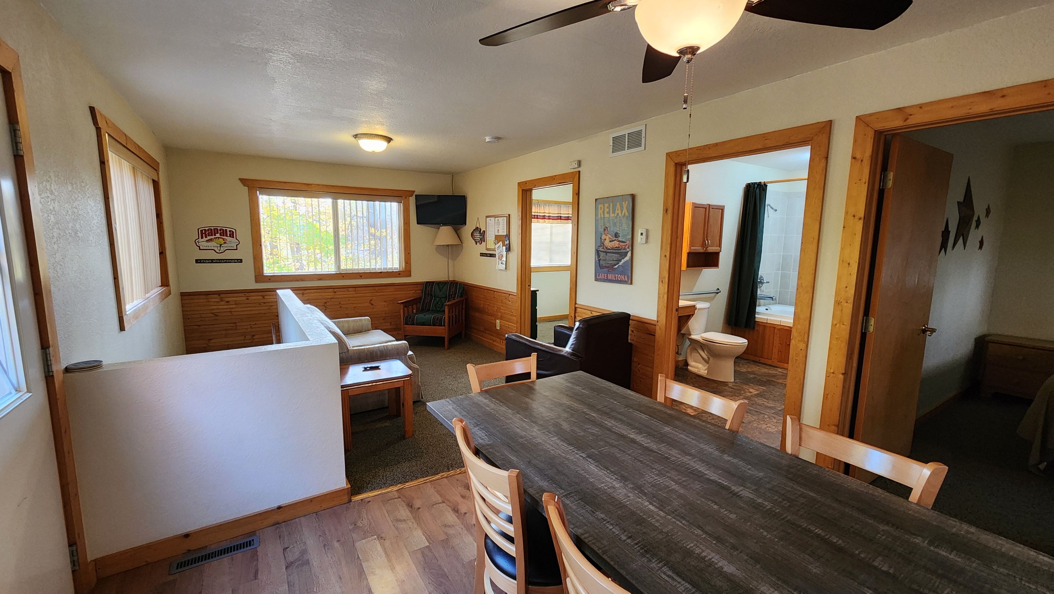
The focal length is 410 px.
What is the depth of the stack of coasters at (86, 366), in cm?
168.9
